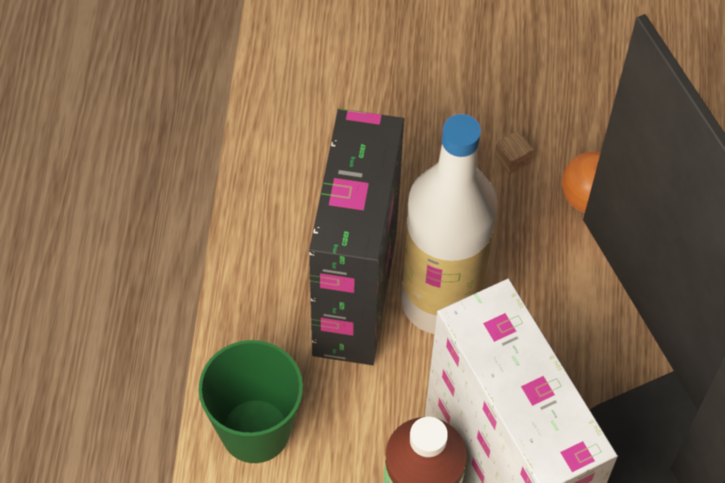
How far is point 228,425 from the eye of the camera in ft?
5.052

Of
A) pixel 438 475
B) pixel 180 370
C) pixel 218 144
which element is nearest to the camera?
pixel 438 475

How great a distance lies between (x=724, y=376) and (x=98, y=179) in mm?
1406

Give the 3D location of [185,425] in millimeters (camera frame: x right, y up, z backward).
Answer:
(-162, -168, -1544)

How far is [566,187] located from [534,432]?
382 mm

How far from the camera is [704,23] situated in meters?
1.766

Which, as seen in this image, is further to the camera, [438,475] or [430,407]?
[430,407]

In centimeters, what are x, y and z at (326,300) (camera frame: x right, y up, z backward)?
(-3.1, -5.1, -147.0)

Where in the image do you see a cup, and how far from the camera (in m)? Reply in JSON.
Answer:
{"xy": [251, 398], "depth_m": 1.549}

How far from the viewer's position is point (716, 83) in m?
1.730

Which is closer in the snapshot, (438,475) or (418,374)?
(438,475)

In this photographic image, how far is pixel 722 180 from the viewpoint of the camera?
4.116 ft

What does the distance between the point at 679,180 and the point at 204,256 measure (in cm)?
124.8

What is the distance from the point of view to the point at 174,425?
7.713 feet

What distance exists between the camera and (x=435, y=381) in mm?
1461

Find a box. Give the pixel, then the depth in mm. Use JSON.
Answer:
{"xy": [355, 235], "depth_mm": 1399}

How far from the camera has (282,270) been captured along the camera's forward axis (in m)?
1.621

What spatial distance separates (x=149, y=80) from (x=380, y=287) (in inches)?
48.40

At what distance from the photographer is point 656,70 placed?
1289 mm
